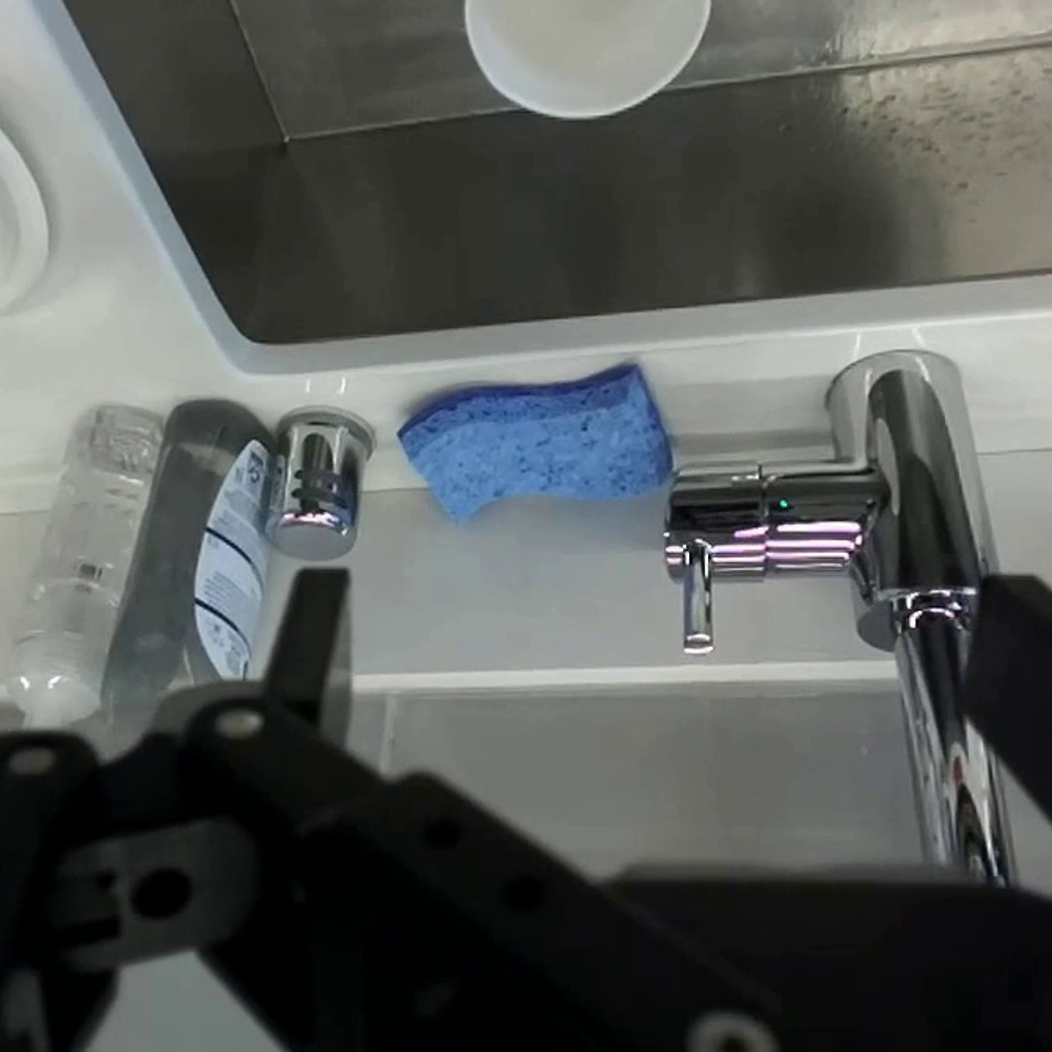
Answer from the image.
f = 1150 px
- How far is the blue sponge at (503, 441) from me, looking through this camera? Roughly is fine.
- Estimated at 20 inches.
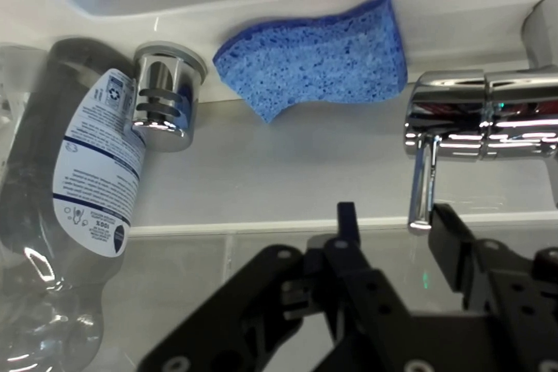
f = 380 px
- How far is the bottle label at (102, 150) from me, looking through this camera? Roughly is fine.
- Estimated at 9 inches.
